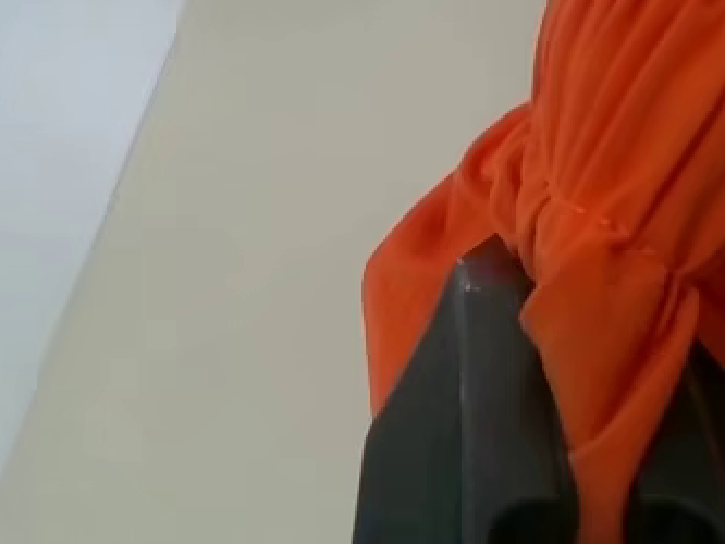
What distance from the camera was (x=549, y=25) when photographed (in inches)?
2.83

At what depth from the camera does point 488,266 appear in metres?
0.07

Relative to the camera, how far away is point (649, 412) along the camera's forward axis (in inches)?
2.38

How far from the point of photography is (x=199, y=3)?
0.78 meters

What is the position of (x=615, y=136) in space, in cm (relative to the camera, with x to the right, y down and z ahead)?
(2.0, -1.1, 6.5)

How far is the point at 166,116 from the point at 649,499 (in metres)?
0.67

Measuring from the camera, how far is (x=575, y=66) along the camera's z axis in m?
0.07

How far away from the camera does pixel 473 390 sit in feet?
0.21

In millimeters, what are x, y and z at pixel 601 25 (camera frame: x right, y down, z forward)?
(19, -20, 66)

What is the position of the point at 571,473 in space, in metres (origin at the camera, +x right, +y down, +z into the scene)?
(0.015, 0.014, 0.060)

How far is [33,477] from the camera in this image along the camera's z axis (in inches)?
21.13

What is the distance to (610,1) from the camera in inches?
2.58

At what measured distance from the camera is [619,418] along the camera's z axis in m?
0.06

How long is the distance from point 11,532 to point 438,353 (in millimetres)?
516

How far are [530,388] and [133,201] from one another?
2.021 feet
